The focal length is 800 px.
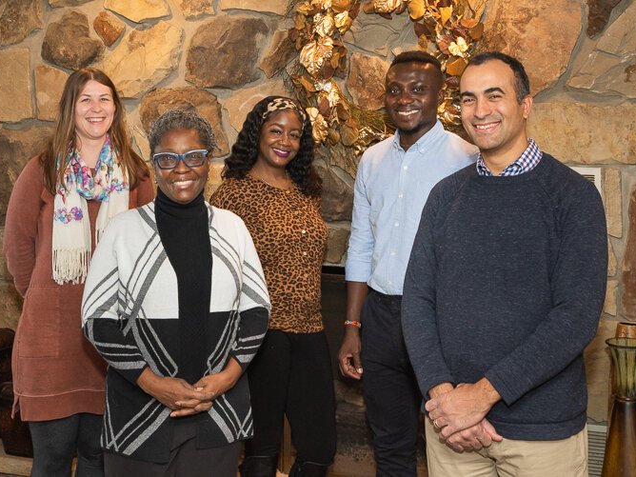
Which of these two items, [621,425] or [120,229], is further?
[621,425]

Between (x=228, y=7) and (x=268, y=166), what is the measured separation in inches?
34.8

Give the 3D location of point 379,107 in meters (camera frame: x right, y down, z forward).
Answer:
(0.22, -0.48, 2.90)

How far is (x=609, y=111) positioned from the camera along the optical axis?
261 centimetres

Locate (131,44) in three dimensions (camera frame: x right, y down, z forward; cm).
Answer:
(-75, -78, 319)

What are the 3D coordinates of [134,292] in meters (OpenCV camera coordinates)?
(-0.42, 0.13, 1.84)

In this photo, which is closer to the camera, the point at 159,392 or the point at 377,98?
the point at 159,392

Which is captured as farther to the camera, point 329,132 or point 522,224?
point 329,132

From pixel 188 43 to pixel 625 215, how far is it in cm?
175

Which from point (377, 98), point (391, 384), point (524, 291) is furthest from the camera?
point (377, 98)

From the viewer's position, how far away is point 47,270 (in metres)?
2.31

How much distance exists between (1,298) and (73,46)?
1.11m

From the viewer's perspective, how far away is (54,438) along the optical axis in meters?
2.29

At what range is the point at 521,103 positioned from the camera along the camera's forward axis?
1792 millimetres

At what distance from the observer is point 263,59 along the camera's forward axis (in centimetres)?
307

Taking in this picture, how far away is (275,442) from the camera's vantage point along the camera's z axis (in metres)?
2.44

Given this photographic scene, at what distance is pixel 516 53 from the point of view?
2.67m

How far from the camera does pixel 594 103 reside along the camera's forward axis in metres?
2.64

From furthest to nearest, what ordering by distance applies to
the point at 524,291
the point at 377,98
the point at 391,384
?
the point at 377,98 → the point at 391,384 → the point at 524,291

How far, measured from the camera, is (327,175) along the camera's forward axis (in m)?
3.00

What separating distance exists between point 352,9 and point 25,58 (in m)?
1.41

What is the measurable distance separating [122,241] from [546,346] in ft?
3.21

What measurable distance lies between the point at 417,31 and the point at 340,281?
37.4 inches
